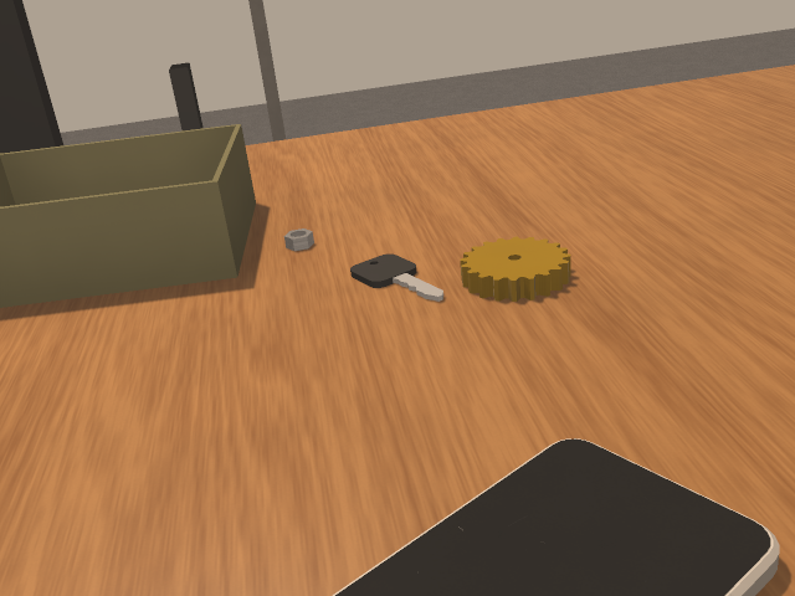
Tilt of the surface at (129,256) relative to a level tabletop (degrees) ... 90
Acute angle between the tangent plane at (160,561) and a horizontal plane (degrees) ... 0
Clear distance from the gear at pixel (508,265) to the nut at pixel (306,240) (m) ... 0.091
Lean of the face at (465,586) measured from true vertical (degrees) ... 90
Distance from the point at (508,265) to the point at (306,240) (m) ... 0.116
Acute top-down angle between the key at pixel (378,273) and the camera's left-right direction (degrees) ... 55
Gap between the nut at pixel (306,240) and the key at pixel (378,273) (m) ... 0.043
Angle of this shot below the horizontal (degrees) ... 25
